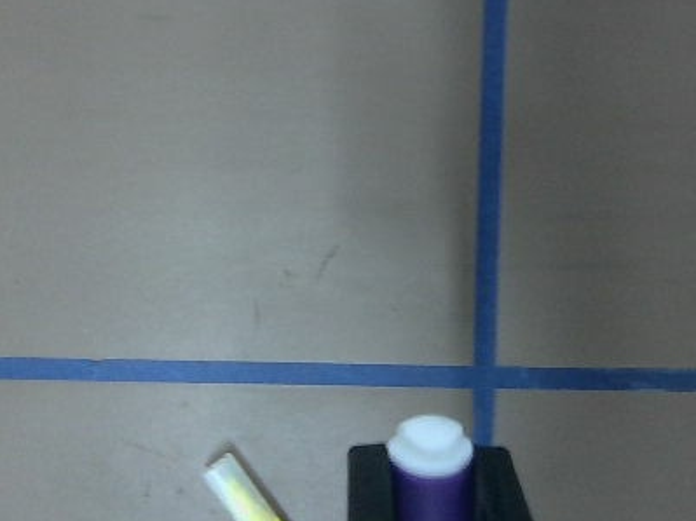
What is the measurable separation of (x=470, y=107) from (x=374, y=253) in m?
0.08

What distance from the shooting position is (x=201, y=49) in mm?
343

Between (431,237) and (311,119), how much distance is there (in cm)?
7.3

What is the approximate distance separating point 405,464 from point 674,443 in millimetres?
257

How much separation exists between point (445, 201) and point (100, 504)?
0.20 meters

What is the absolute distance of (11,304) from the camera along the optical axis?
14.19 inches

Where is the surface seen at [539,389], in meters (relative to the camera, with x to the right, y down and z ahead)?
(0.084, 0.057, 0.358)

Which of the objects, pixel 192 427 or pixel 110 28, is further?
pixel 192 427

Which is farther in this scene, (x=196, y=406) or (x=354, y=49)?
(x=196, y=406)

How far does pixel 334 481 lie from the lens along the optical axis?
36.7 cm

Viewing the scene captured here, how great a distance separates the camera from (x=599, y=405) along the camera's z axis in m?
0.36

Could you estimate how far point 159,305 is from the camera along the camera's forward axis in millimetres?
358

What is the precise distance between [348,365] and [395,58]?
0.14 m

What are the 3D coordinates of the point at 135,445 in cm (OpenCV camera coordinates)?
(-9.4, 8.2, 36.7)

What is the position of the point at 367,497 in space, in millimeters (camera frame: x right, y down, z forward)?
(3, 39, 135)

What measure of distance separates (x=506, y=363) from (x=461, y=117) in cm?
10.9

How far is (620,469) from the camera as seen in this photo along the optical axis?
36.2 centimetres

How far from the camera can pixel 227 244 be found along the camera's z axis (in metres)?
0.35

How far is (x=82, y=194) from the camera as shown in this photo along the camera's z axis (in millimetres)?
353

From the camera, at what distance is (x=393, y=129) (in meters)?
0.34
